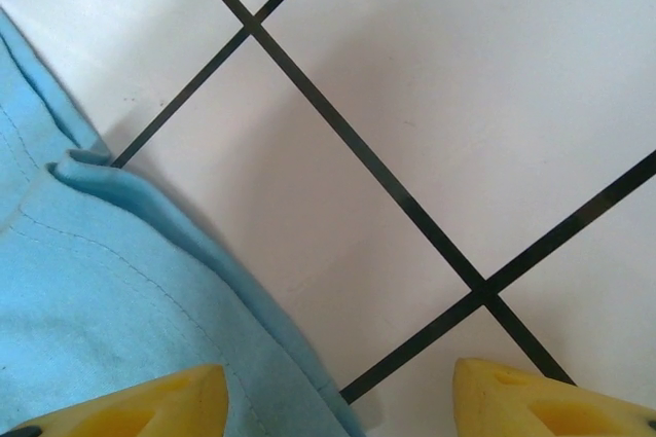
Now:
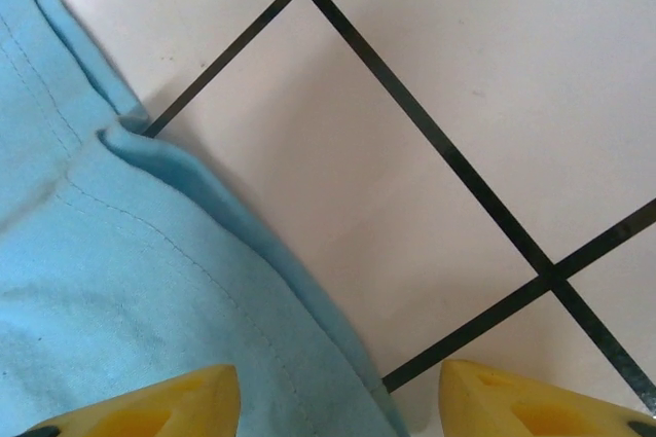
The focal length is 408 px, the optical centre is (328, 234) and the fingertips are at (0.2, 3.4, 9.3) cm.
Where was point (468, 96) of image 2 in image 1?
[402, 127]
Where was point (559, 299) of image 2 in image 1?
[492, 314]
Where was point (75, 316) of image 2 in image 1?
[37, 341]
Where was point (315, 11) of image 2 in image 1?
[263, 54]
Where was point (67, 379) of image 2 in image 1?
[29, 407]
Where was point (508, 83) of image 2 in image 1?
[436, 113]
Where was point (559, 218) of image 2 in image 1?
[491, 239]
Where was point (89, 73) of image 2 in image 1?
[57, 116]
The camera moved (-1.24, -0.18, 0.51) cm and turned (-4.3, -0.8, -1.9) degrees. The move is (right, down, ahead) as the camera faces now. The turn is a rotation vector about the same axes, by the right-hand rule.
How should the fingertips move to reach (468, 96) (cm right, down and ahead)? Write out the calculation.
Same point in image 1: (402, 127)
Lens distortion: small
Corrected for the turn = (402, 127) rotated by (4.3, 0.8, 1.9) degrees = (414, 96)
Parallax in x = 414 - 468 = -54 px
Pixels from centre = 414 - 328 = 86 px
Depth = (focal length * move right - pixels from centre * move ahead) / parallax = (408 * (-1.24) - 86 * 0.51) / (-54) = (-505.92 - 43.86) / (-54) = -549.78 / (-54) = 10.2 cm
Right of the camera = (x - centre x) * depth / focal length = (468 - 328) * 10.2 / 408 = 3.5 cm
Down from the camera = (y - centre y) * depth / focal length = (96 - 234) * 10.2 / 408 = -3.4 cm
From the fingertips = (right, down, depth) - fingertips = (3.5, -3.4, 10.2) - (0.2, 3.4, 9.3) = (3.3, -6.8, 0.9) cm
Between the fingers? no
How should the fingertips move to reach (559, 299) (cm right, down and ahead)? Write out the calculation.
Same point in image 1: (492, 314)
Lens distortion: small
Corrected for the turn = (492, 314) rotated by (4.3, 0.8, 1.9) degrees = (494, 288)
Parallax in x = 494 - 559 = -65 px
Pixels from centre = 494 - 328 = 166 px
Depth = (focal length * move right - pixels from centre * move ahead) / parallax = (408 * (-1.24) - 166 * 0.51) / (-65) = (-505.92 - 84.66) / (-65) = -590.58 / (-65) = 9.1 cm
Right of the camera = (x - centre x) * depth / focal length = (559 - 328) * 9.1 / 408 = 5.2 cm
Down from the camera = (y - centre y) * depth / focal length = (299 - 234) * 9.1 / 408 = 1.4 cm
From the fingertips = (right, down, depth) - fingertips = (5.2, 1.4, 9.1) - (0.2, 3.4, 9.3) = (5.0, -2.0, -0.2) cm
Between the fingers? no
